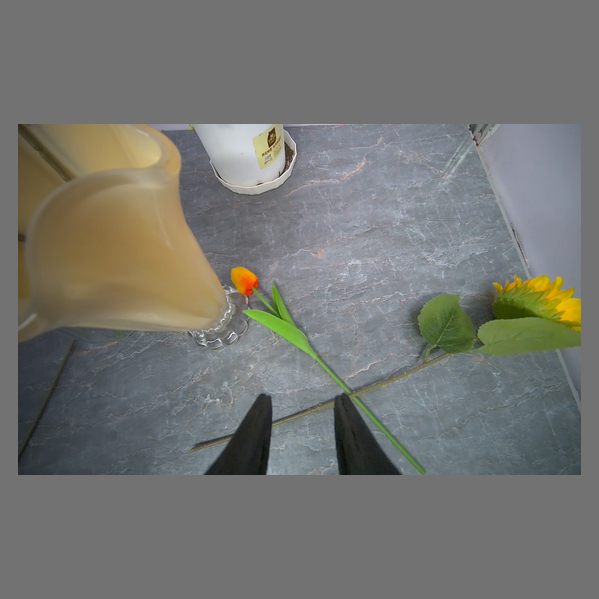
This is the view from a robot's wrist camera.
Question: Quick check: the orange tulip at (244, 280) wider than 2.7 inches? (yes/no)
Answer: no

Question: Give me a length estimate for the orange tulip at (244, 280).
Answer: about 1.6 inches

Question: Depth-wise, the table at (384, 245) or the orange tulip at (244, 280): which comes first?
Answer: the orange tulip

